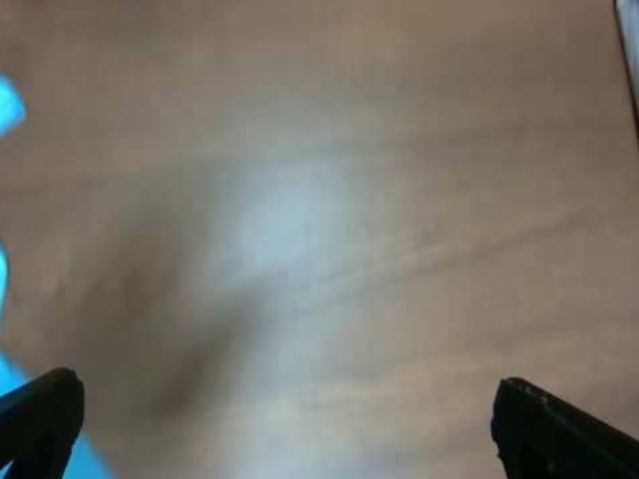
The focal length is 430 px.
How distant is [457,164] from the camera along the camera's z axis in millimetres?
425

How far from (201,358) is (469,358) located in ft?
0.809

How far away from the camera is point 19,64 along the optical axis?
34.3 centimetres

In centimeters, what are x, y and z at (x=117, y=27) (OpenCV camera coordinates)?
(-17.5, -18.5, 36.3)

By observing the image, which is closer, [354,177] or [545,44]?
[354,177]

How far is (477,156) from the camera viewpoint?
1.411 ft

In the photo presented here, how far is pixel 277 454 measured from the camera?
370 mm

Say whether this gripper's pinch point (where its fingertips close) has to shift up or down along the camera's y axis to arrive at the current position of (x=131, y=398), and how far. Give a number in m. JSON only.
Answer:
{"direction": "down", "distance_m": 0.098}

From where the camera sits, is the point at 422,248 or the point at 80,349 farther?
the point at 422,248

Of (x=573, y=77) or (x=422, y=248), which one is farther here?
(x=573, y=77)

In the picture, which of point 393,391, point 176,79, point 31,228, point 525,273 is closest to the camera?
point 31,228

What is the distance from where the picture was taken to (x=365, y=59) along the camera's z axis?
1.348 feet

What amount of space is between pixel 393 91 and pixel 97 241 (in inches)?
11.78

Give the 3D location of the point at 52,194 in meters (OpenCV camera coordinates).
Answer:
(-0.221, -0.037, 0.343)

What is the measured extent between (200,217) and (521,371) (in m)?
0.335

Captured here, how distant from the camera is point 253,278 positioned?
14.76 inches

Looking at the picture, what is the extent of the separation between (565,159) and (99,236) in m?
0.451

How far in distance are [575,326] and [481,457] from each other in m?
0.158

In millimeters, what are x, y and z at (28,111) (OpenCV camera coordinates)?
(-243, -107, 343)

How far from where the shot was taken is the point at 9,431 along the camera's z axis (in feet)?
0.223

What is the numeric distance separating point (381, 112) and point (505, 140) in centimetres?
12.9

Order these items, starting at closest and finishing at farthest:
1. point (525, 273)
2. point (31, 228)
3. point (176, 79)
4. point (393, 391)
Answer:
point (31, 228) < point (176, 79) < point (393, 391) < point (525, 273)

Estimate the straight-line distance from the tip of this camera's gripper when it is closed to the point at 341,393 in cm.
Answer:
30.9

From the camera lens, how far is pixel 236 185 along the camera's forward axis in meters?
0.377

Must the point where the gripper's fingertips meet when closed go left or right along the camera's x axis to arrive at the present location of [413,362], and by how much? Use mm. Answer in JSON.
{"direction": "right", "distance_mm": 93}

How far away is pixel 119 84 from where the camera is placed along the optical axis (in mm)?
360

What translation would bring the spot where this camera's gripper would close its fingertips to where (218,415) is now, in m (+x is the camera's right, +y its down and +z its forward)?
(-0.078, 0.116, 0.266)
